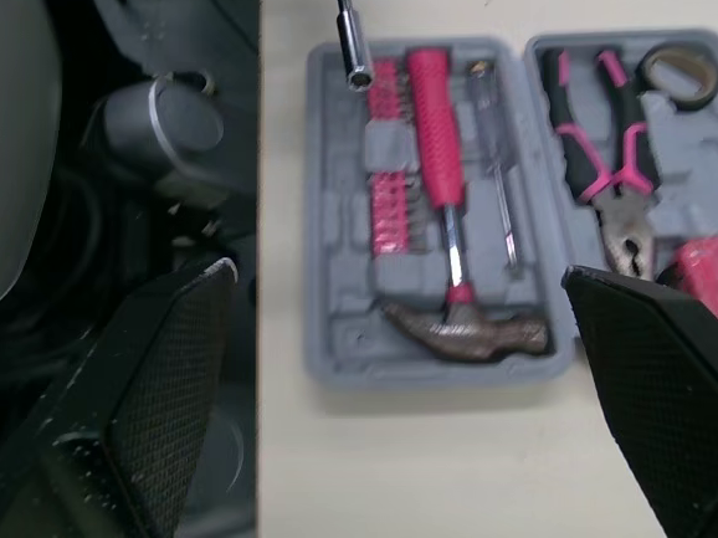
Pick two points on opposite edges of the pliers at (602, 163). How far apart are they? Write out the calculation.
Physical span ~ 4.8 cm
Opposite edges: (565, 173), (651, 151)
Span in the image = sqrt((651 - 565)**2 + (173 - 151)**2) = 89 px
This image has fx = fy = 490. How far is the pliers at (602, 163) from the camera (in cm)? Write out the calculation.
Distance from the camera = focal length * physical span / span in the image = 490 * 4.8 / 89 = 26.4 cm
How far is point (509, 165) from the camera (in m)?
0.251
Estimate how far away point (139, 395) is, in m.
0.060
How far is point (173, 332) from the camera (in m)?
0.070
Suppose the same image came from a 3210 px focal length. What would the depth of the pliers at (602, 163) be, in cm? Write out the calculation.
Distance from the camera = focal length * physical span / span in the image = 3210 * 4.8 / 89 = 173.1 cm
